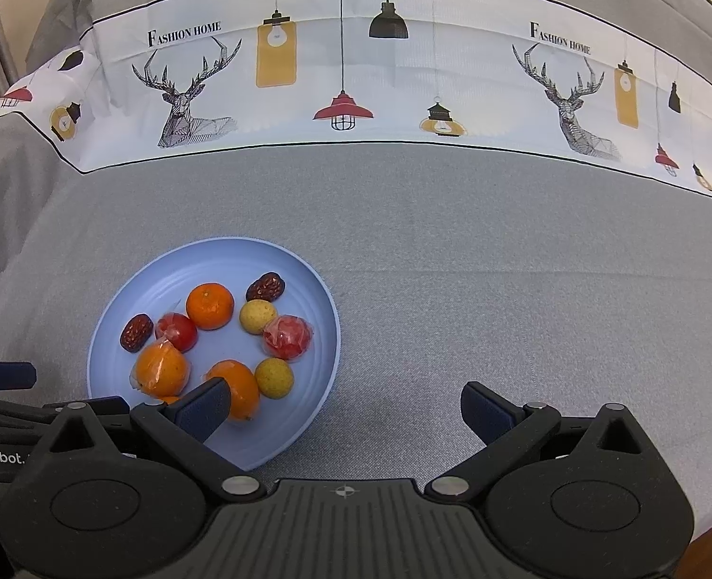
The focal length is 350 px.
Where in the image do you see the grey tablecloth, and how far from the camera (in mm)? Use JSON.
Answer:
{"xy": [492, 266], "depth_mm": 305}

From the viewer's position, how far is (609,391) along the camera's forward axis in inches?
8.95

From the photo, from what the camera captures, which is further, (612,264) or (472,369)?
(612,264)

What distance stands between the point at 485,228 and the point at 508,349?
0.134 m

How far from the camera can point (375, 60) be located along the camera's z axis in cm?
44.1

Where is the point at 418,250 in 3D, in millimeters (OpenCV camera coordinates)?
(57, -36, 316)

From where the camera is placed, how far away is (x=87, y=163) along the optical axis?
414 mm

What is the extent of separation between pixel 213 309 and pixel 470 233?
242 mm

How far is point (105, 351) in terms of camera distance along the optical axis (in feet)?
0.757

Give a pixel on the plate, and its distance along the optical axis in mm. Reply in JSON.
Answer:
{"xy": [216, 256], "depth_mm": 290}

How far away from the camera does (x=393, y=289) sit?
288 millimetres

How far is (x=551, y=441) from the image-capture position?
0.245 ft

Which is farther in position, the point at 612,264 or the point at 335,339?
the point at 612,264

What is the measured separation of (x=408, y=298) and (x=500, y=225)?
0.456ft

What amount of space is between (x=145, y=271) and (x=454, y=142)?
0.391 metres

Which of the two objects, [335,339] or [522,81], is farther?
[522,81]

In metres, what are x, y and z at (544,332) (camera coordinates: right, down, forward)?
(0.156, 0.034, 0.263)

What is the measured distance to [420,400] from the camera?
0.762 feet

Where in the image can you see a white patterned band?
(350, 85)

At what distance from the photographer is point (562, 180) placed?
0.396 m
